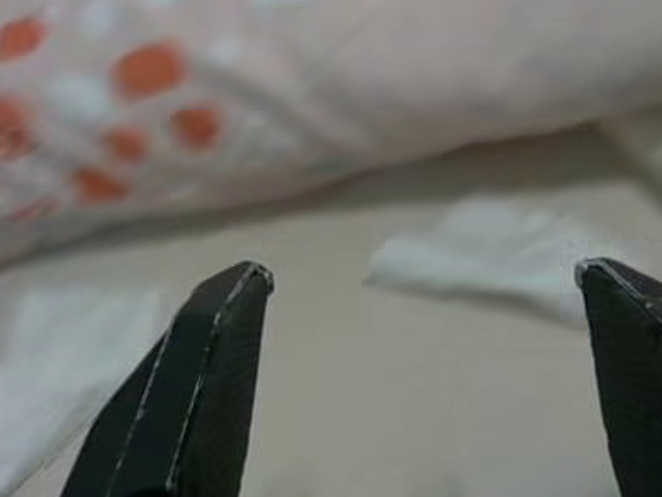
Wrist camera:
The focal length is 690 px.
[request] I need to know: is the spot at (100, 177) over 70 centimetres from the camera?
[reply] No
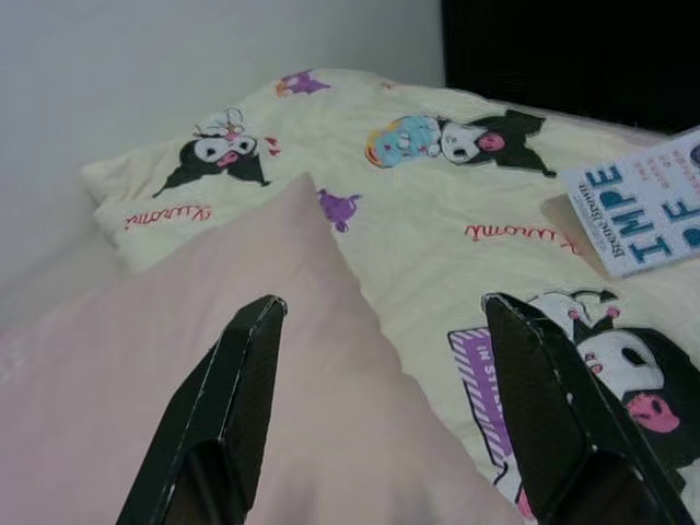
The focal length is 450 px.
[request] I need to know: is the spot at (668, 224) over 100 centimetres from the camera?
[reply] No
